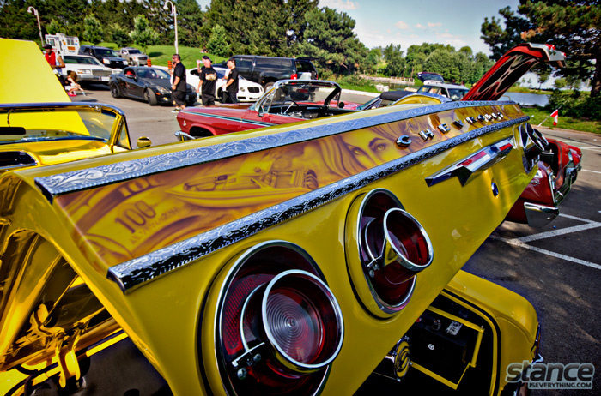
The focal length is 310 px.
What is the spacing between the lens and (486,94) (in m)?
3.24

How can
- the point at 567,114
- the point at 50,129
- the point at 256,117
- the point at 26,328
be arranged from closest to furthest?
the point at 26,328 < the point at 50,129 < the point at 256,117 < the point at 567,114

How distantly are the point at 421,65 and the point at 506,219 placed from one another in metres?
64.4

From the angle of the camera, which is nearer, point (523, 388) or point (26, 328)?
point (26, 328)

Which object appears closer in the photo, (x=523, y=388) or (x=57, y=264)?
(x=57, y=264)

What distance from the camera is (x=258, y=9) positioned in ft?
141

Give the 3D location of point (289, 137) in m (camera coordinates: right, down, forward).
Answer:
(-0.04, -0.21, 1.11)

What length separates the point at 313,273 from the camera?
36.7 inches

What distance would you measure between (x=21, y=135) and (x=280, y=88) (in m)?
2.87

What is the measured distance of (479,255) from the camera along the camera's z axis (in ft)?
12.4

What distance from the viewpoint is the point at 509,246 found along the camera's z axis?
4.04 meters

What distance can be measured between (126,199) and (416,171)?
1230mm

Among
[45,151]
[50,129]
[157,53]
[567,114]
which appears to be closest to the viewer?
[45,151]

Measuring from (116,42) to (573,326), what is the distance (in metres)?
56.2

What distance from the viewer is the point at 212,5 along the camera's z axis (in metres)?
57.2

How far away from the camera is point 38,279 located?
39.9 inches

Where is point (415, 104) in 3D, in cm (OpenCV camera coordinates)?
(88, -72, 240)

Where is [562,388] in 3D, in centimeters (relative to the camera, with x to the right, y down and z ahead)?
(175, 128, 210)

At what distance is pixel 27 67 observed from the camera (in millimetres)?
3650

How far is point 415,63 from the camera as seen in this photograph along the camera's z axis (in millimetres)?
68688

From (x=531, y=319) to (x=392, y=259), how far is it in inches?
44.6

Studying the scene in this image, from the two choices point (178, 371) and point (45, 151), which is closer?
point (178, 371)

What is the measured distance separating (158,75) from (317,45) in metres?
52.0
